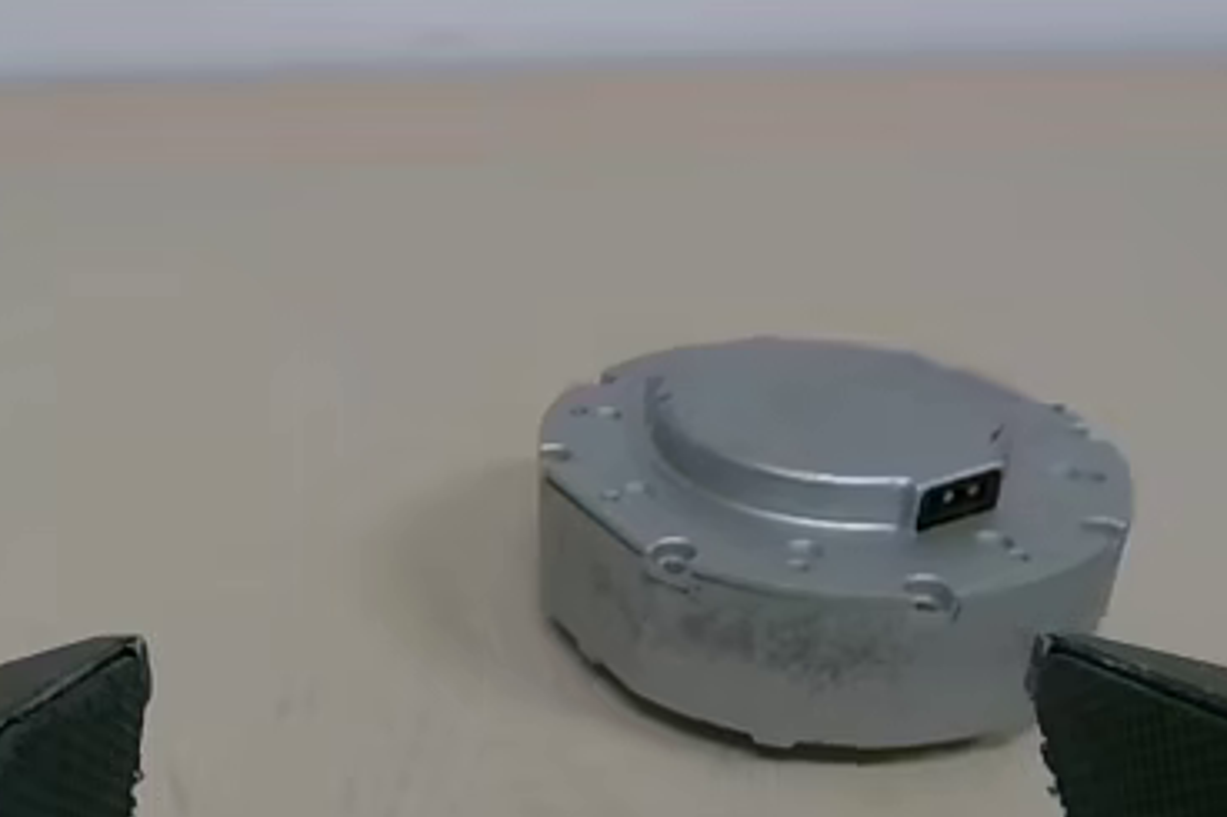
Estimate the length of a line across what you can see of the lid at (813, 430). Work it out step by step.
True span ≈ 5.2 cm
Edges: (647, 407), (997, 457)
Span in the image = √((997 - 647)² + (457 - 407)²) = 354 px
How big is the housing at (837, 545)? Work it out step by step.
True span ≈ 8.4 cm
Edges: (538, 534), (1121, 557)
Span in the image = √((1121 - 538)² + (557 - 534)²) = 583 px
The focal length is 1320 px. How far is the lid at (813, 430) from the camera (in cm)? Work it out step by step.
Depth = focal length · true span / span in the image = 1320 · 5.2 / 354 = 19.4 cm
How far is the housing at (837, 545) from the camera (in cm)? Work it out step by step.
Depth = focal length · true span / span in the image = 1320 · 8.4 / 583 = 19.0 cm
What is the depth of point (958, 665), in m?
0.180
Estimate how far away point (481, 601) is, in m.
0.230
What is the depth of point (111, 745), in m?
0.092
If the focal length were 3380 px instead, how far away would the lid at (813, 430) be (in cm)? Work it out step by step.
Depth = focal length · true span / span in the image = 3380 · 5.2 / 354 = 49.6 cm
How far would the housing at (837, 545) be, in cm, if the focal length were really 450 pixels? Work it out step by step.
Depth = focal length · true span / span in the image = 450 · 8.4 / 583 = 6.5 cm
